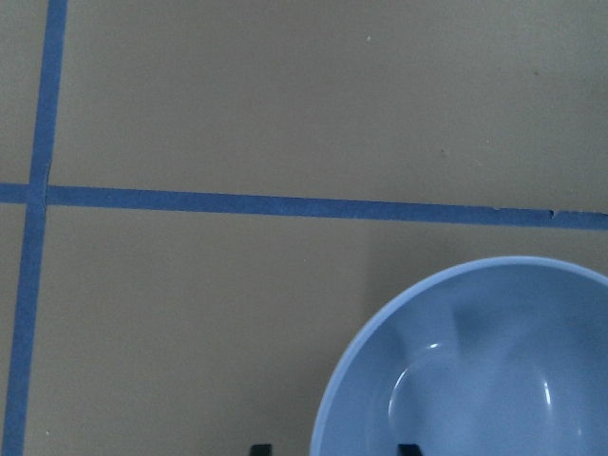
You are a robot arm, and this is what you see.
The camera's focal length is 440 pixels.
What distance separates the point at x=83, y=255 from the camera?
217 millimetres

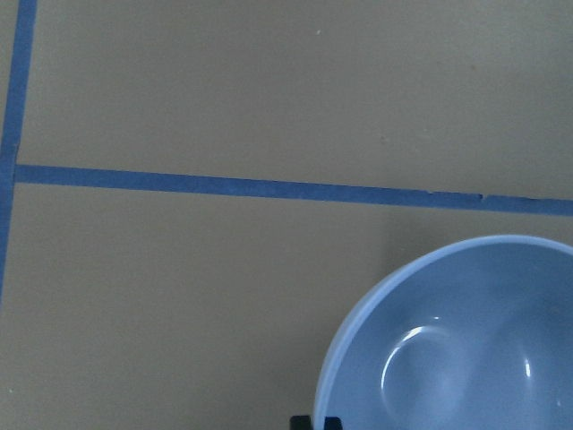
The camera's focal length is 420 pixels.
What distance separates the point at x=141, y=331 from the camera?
221 millimetres

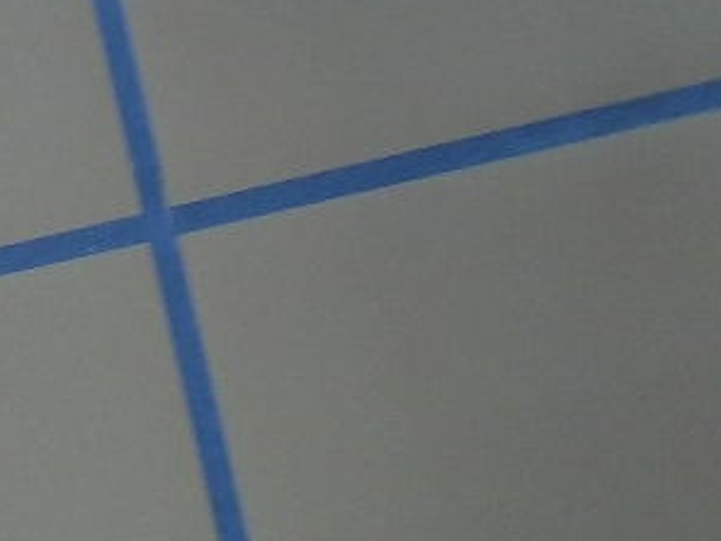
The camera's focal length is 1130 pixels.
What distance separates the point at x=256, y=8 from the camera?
382 millimetres

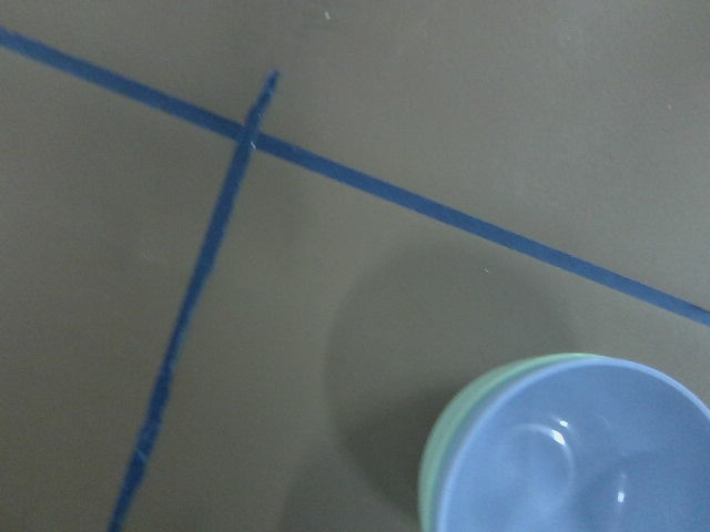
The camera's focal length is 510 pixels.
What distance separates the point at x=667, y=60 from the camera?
331 millimetres

